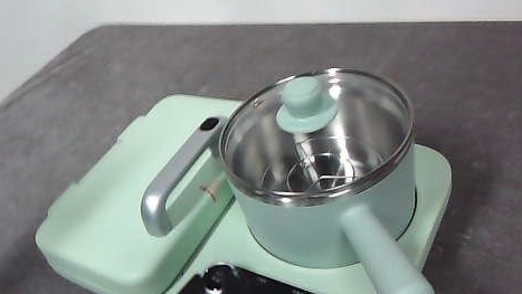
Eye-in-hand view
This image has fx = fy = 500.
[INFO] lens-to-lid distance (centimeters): 41.7
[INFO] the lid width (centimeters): 9.7
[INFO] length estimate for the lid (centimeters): 15.1
